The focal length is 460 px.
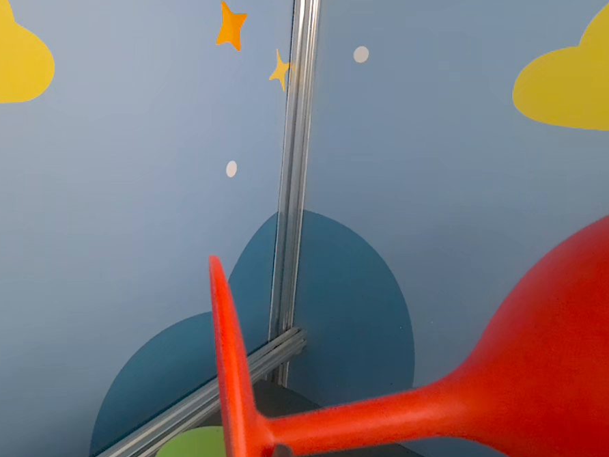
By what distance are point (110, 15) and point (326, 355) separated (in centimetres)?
65.6

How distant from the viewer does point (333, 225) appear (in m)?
0.835

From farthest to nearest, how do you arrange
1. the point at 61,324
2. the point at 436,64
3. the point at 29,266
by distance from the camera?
1. the point at 436,64
2. the point at 61,324
3. the point at 29,266

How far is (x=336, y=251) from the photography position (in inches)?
33.07

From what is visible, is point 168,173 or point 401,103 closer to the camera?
point 168,173

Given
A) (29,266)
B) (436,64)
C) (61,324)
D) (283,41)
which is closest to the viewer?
(29,266)

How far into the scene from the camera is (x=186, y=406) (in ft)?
2.189

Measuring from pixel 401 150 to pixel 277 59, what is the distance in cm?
24.6

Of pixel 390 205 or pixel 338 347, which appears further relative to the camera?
pixel 338 347

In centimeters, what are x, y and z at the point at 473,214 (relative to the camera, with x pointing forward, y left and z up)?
(72.0, -24.6, 1.9)

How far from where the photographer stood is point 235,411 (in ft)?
0.281

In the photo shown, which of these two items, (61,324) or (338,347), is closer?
(61,324)

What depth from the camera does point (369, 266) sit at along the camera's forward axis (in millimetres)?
814

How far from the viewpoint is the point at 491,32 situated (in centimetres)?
66.6

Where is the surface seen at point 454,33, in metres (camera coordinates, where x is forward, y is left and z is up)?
(0.688, -0.213, 0.264)

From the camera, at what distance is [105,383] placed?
0.569 meters

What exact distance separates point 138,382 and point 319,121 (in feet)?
1.604

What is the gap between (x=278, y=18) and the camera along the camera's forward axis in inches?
28.63

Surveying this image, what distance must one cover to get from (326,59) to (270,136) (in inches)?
6.21

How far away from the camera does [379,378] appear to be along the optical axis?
84.1 cm

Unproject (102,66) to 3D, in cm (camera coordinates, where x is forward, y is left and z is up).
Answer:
(46.9, 22.0, 16.2)

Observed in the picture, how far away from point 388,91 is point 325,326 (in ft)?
1.343

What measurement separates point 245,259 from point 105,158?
339 mm
